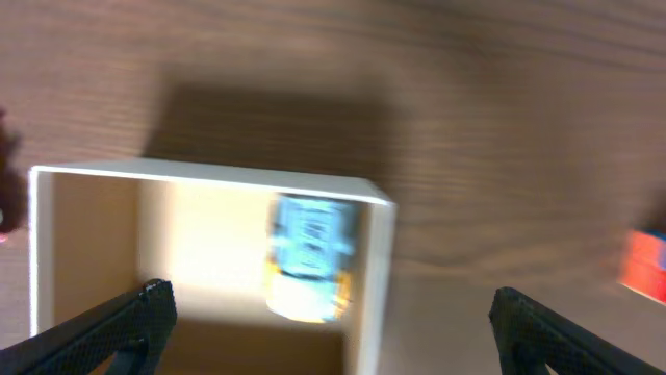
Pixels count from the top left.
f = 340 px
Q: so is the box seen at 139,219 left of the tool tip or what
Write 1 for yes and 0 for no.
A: 1
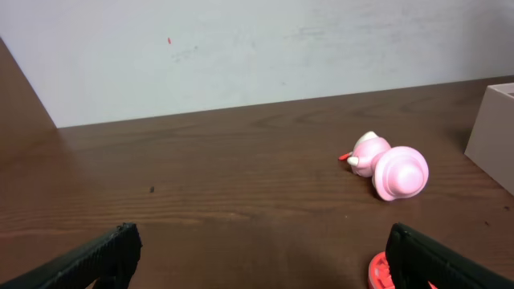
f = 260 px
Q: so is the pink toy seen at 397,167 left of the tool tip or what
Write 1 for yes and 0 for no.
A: 0
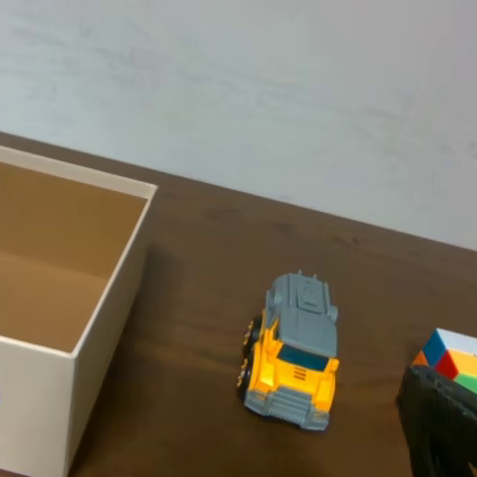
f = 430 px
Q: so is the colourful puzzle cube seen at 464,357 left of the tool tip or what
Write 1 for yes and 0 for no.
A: 0
